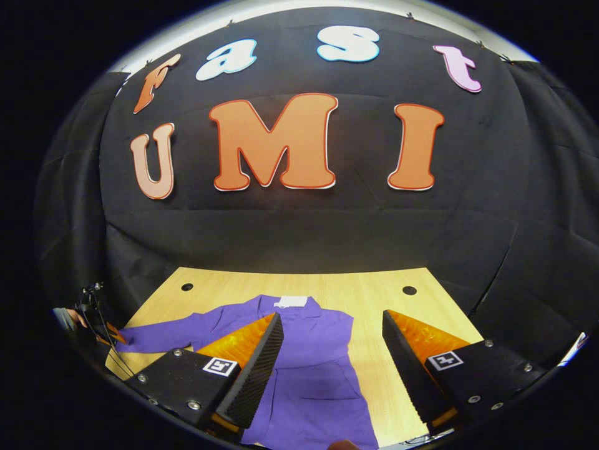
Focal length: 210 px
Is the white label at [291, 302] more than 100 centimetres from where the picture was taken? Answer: no
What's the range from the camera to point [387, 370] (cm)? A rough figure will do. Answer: around 30 centimetres
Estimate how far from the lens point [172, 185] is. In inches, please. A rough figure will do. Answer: around 23 inches
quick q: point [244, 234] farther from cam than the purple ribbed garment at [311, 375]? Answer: yes
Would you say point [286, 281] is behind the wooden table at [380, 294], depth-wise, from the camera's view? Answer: yes
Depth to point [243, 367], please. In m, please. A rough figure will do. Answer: around 0.07 metres
